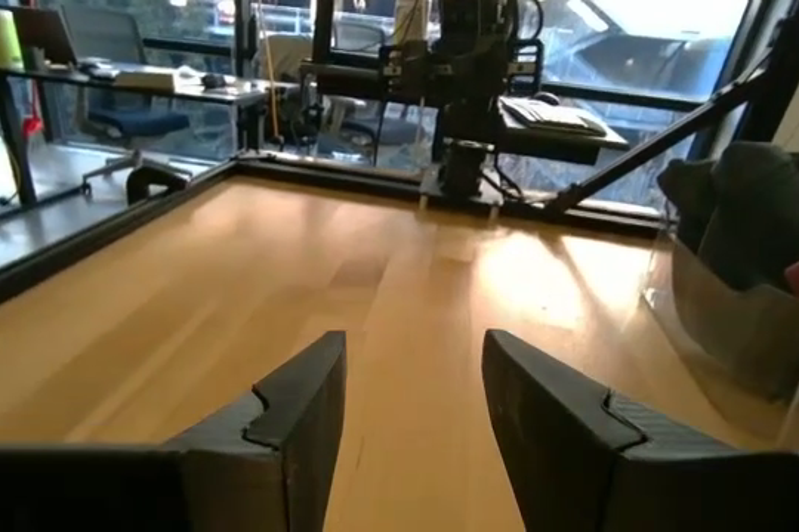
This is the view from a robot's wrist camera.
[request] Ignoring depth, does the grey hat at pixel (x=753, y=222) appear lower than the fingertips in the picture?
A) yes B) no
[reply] B
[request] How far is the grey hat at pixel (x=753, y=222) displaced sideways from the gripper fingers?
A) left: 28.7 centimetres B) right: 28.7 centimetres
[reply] B
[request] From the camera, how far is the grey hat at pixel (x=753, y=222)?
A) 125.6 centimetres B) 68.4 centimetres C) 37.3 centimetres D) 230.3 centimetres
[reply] C
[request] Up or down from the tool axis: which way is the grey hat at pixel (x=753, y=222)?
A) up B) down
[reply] B
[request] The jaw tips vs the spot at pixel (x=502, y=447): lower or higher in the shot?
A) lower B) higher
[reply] B
